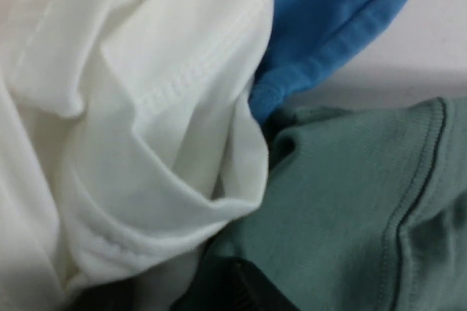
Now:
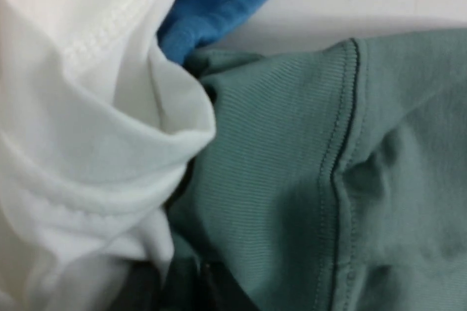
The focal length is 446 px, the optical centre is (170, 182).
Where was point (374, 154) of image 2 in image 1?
[443, 212]
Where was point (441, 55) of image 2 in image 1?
out of view
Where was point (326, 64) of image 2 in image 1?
[409, 125]
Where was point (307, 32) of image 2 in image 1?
[388, 90]
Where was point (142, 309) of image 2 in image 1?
on the gripper
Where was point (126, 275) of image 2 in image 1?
moved
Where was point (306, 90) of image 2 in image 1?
[387, 149]
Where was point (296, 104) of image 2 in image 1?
[376, 161]
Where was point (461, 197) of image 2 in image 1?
out of view
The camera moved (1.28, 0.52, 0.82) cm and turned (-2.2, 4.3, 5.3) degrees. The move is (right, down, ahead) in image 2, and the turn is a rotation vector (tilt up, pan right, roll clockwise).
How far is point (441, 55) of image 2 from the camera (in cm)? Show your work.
Match in image 1: out of view, so can't triangulate
Depth ≈ 13.4 cm
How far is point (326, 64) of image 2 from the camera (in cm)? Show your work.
Match in image 1: (409, 125)
Lens distortion: small
Without the rotation = (409, 125) rotated by (2.2, -4.3, -5.3) degrees = (362, 90)
Parallax in x = 362 − 326 = 36 px
Pixels from centre = 362 − 170 = 192 px
Depth = (focal length × move right − pixels from centre × move ahead) ÷ parallax = (446 × 1.28 − 192 × 0.82) ÷ 36 = (570.88 − 157.44) ÷ 36 = 413.44 ÷ 36 = 11.5 cm
